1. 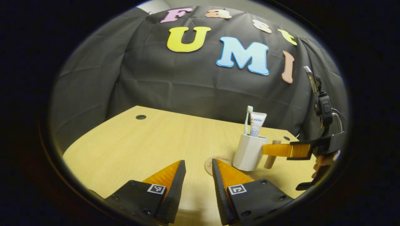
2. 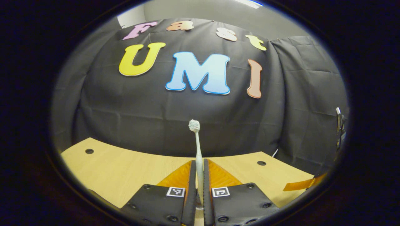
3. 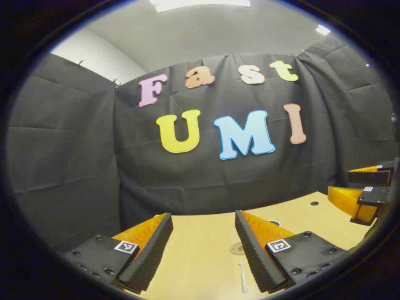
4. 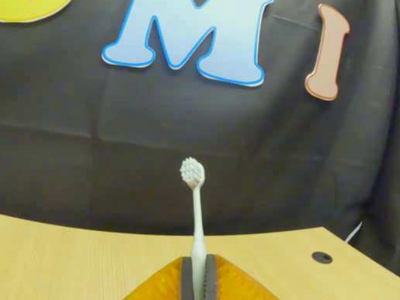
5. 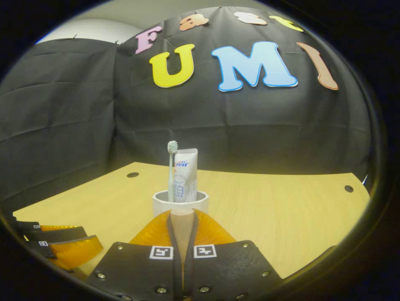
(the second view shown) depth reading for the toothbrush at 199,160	5 in
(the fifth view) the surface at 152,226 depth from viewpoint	4 in
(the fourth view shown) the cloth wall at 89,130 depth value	22 in
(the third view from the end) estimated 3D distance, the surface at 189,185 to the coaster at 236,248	25 in
